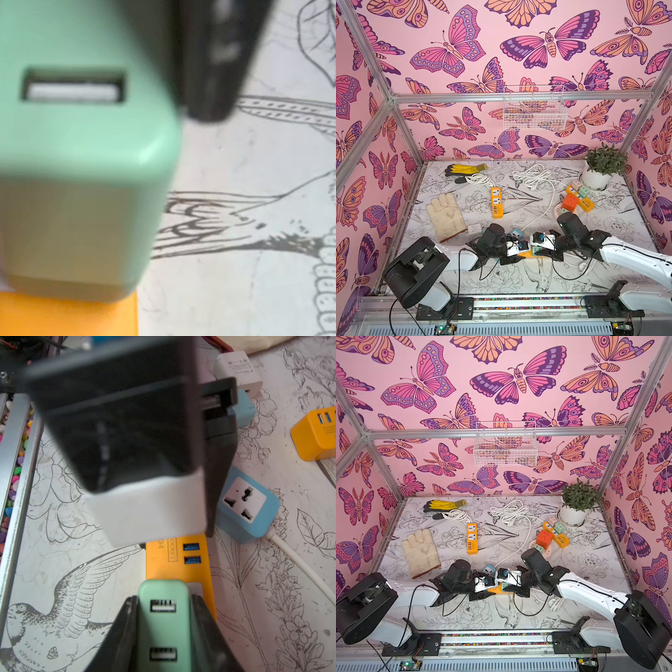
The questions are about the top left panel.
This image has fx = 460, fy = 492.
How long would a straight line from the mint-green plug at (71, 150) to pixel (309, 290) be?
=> 10.8cm.
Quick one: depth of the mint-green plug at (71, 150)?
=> 5.5cm.
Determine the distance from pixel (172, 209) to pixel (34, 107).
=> 10.0cm.
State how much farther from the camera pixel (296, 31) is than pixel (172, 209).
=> 4.0cm.
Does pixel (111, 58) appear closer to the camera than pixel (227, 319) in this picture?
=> Yep.
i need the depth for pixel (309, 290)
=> 14.5cm.
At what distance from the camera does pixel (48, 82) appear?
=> 6.0cm.
